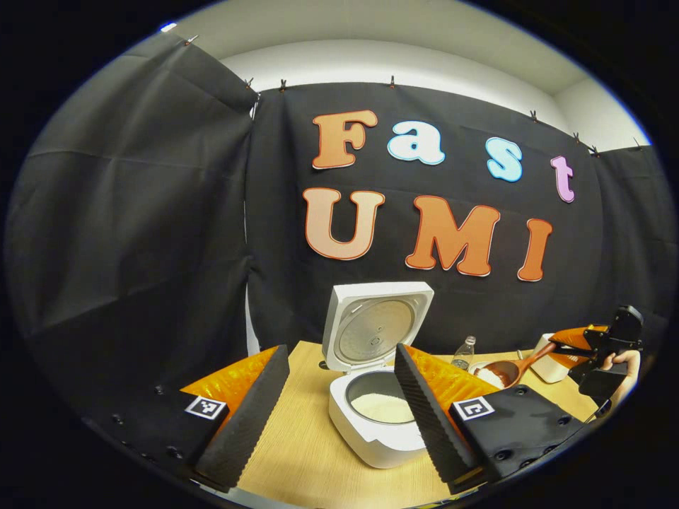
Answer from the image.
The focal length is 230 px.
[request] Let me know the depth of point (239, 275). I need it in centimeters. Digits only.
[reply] 93.3
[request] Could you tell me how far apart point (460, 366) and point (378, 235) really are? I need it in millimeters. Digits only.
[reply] 600
